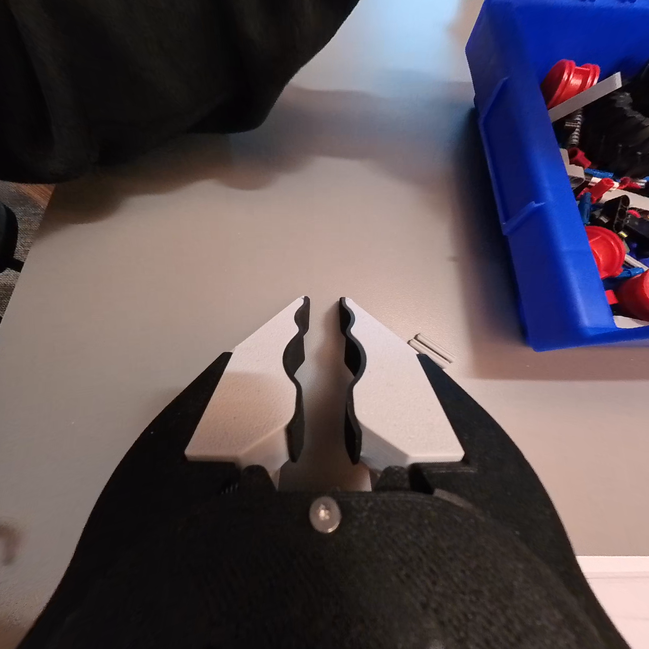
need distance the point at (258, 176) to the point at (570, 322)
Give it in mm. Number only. 185
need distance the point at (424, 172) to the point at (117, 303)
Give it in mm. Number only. 208
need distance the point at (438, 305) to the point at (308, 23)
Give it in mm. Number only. 142
